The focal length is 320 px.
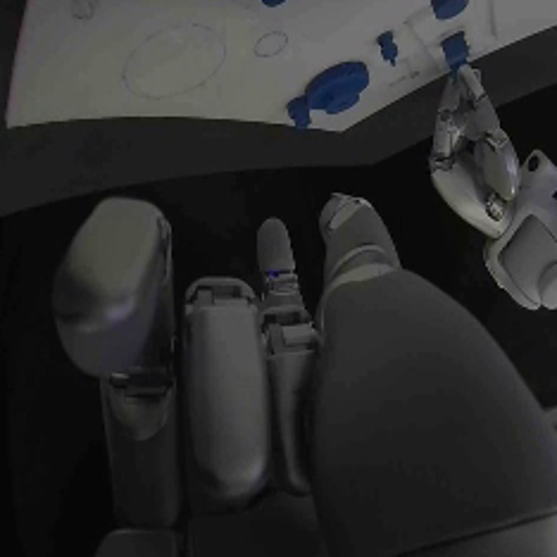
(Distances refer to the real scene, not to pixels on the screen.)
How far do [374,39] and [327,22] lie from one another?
8.1 cm

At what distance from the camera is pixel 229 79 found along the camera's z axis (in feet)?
0.72

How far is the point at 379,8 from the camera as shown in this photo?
0.18 m

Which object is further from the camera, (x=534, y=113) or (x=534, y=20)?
(x=534, y=113)

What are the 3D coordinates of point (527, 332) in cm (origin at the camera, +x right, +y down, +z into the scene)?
(89.2, 15.6, 91.3)

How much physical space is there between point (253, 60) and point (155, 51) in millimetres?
72

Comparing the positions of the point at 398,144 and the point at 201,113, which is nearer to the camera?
the point at 201,113

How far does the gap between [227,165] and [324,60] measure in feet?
0.65

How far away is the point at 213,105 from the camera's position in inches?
9.66

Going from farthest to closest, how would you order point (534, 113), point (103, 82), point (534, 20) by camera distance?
point (534, 113) > point (534, 20) > point (103, 82)

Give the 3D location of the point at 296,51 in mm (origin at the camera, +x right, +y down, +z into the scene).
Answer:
(8, -132, 212)

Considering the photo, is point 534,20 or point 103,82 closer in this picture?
point 103,82

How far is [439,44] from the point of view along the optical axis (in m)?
0.23

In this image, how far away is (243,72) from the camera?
0.712 feet

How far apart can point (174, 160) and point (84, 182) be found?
3.72 inches

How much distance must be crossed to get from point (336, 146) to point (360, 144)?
6.8cm

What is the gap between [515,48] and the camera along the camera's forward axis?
0.945 ft

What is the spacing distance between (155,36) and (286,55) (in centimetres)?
10.0

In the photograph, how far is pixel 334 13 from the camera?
0.519 feet

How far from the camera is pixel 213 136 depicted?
0.31m

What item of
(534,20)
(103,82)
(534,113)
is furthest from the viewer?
(534,113)

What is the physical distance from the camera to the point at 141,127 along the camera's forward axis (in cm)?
23.2

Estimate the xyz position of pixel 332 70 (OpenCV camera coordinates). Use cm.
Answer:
(4.0, -14.2, 24.8)
